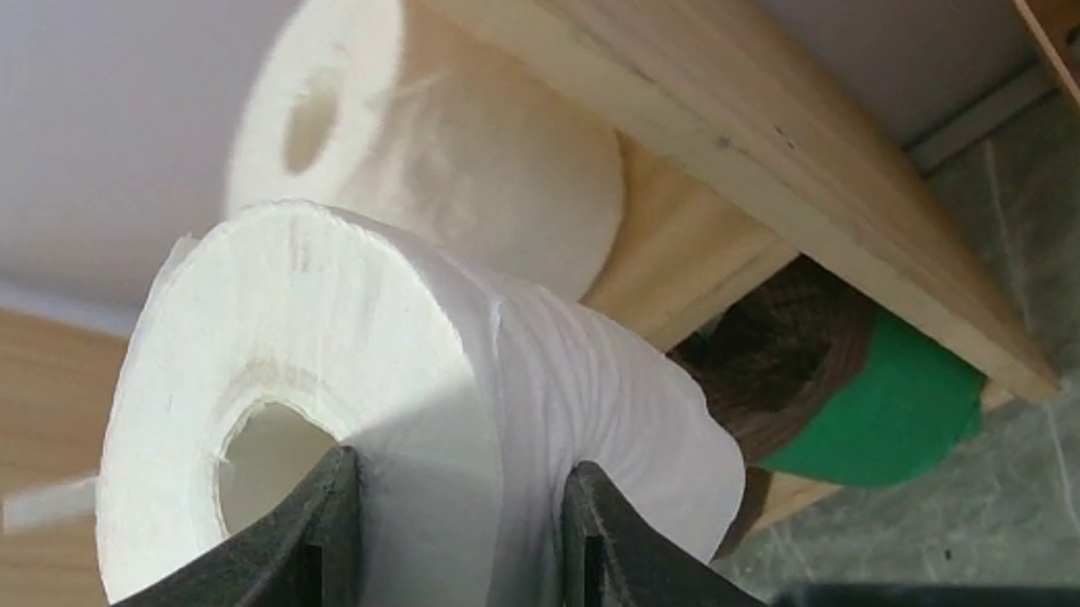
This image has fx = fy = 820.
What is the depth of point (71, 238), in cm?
46.7
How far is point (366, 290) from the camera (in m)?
0.141
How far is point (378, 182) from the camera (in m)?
0.234
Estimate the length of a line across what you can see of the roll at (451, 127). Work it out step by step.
True size ≈ 13.8 cm
Opposite edges: (258, 79), (621, 169)
Size in the image = √((621 - 258)² + (169 - 79)²) = 374 px
